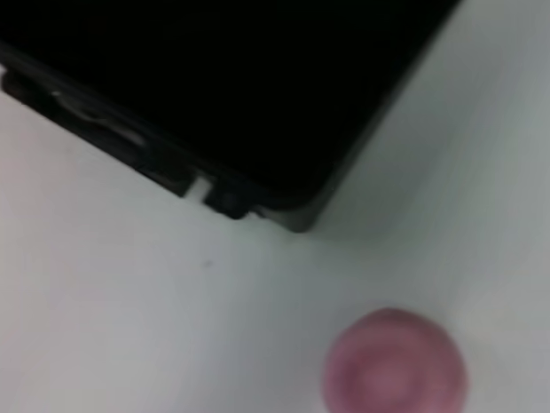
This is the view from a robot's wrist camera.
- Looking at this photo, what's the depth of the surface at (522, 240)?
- 303 mm
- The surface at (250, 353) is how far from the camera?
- 303 mm
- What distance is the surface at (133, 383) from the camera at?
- 306 mm
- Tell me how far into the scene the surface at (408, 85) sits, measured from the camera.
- 318 mm
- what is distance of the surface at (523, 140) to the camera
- 312 mm
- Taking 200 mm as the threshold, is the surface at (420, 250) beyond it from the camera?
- yes
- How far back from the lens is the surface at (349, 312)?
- 302 mm
